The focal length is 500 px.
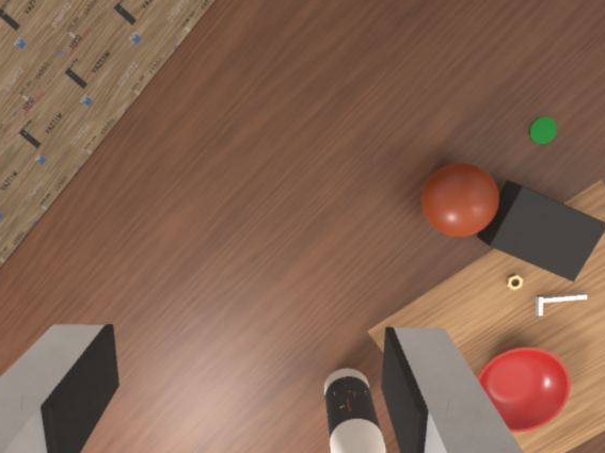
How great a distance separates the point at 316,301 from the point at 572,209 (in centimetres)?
23.8

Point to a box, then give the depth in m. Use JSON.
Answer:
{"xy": [542, 231], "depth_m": 0.439}

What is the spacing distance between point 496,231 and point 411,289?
96 millimetres

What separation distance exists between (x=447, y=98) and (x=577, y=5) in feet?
0.41

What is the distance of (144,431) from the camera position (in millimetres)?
519

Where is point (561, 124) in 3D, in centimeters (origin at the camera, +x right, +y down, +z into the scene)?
(22.7, -9.0, 45.0)

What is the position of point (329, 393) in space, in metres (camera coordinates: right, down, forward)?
(0.025, 0.161, 0.481)

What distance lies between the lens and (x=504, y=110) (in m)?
0.45

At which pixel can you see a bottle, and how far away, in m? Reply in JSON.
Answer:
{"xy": [355, 436], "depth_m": 0.407}

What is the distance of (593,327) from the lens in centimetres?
49.9

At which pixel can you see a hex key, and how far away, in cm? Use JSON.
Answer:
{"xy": [556, 298], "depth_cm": 48.3}

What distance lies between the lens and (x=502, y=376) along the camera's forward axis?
50.6 cm

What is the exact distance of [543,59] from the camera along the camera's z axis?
0.44 metres

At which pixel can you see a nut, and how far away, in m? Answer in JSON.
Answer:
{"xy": [516, 284], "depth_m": 0.482}

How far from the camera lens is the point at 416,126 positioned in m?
0.45

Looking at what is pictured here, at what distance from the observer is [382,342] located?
0.50m

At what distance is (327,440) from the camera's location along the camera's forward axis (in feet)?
1.73

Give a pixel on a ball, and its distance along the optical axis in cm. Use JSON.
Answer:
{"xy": [460, 199], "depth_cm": 40.3}

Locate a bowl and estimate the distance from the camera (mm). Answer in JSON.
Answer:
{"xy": [526, 387], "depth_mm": 509}
